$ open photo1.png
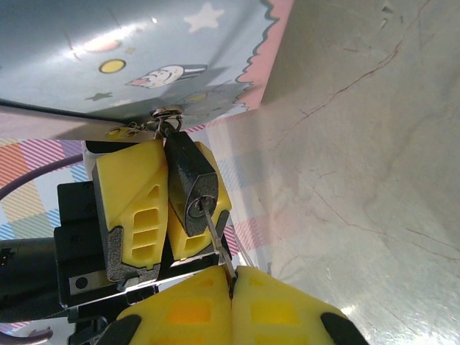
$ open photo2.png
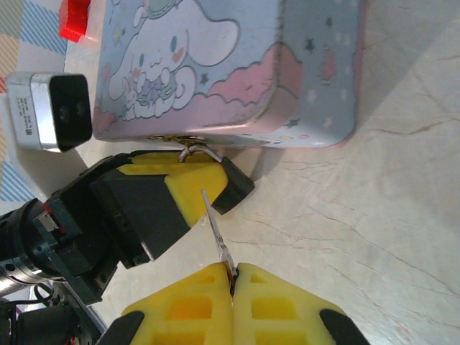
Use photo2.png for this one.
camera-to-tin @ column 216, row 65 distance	11.2 cm.
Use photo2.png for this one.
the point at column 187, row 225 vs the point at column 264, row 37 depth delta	6.9 cm.
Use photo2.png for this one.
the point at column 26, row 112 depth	15.0 cm.
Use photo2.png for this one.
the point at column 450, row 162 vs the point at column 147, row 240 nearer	The point at column 450, row 162.
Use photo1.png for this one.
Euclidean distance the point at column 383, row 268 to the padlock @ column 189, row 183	7.8 cm.
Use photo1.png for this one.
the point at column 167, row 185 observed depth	11.3 cm.
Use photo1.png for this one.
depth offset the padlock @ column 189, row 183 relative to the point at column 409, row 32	3.2 cm.
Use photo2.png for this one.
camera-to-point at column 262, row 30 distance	9.6 cm.
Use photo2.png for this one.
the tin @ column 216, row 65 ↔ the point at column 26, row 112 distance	11.1 cm.
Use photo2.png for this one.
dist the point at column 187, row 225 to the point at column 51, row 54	67.9 cm.
